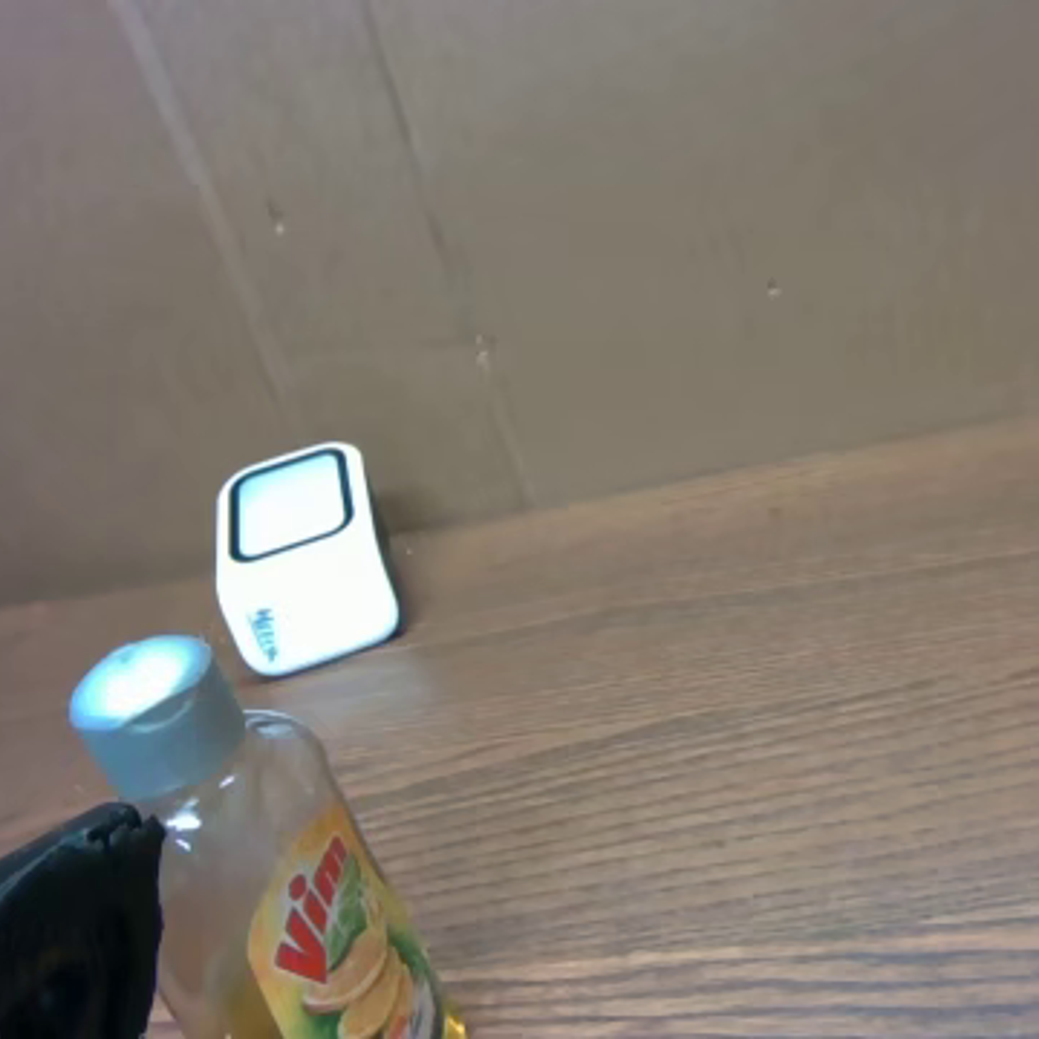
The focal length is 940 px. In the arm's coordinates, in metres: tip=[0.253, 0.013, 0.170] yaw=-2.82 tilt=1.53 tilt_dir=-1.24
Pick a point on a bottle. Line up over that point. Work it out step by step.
Bottle: at (292, 950)
Where the gripper would land: below the image
Error right in the image ≈ -0.110 m
Error up in the image ≈ 0.081 m
Image right, in the arm's axes = (cos(yaw), sin(yaw)) = (cos(-2.82), sin(-2.82)) = (-0.949, -0.316)
Image up, in the arm's axes = (-sin(yaw), cos(yaw)) = (0.316, -0.949)
Move = error right * image right + error up * image up = -0.110 * (-0.949, -0.316) + 0.081 * (0.316, -0.949) = (0.130, -0.042) m
Target = tip + move = (0.253, 0.013) + (0.130, -0.042) = (0.383, -0.029) m
Length of the move = sqrt(0.130^2 + (-0.042)^2) = 0.137 m
Lined up already (within 0.02 m)? 0.137 >= 0.02, so no
